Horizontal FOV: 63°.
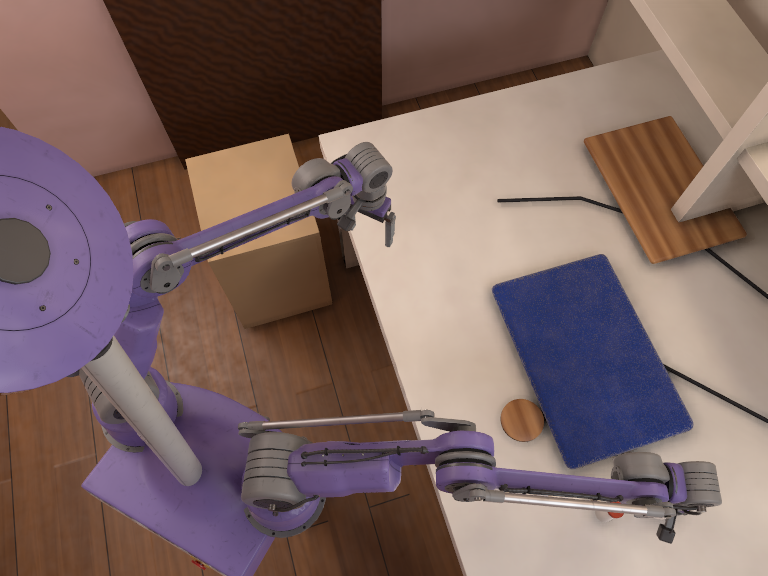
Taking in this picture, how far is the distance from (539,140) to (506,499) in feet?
3.846

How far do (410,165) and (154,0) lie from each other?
954mm

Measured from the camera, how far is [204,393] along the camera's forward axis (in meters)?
1.381

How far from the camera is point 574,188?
5.765 ft

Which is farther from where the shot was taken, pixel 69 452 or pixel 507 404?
pixel 69 452

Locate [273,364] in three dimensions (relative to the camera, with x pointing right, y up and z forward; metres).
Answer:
(-0.401, -0.277, 2.293)

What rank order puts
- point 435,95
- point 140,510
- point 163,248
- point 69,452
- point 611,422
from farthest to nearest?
point 435,95, point 69,452, point 611,422, point 140,510, point 163,248

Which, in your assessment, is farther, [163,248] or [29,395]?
[29,395]

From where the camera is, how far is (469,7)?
2454 mm

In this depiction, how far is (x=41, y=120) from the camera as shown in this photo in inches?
90.76

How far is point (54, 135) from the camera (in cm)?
238.5

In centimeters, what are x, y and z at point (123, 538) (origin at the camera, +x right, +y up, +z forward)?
(-84.2, -80.9, 204.4)

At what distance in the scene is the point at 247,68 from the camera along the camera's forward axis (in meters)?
2.281

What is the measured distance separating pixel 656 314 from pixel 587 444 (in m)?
0.405

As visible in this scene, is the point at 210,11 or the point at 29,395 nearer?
the point at 210,11

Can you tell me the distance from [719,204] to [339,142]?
3.404 feet

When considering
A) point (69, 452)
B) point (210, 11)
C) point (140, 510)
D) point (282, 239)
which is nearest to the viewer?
point (140, 510)

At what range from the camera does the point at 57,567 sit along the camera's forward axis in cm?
200.7

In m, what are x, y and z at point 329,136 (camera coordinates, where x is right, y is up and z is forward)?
(-0.158, 0.439, 1.834)

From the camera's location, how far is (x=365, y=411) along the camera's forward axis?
2220 mm

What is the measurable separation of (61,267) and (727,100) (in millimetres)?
1451

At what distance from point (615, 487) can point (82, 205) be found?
908 millimetres

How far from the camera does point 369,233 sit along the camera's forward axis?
5.566ft
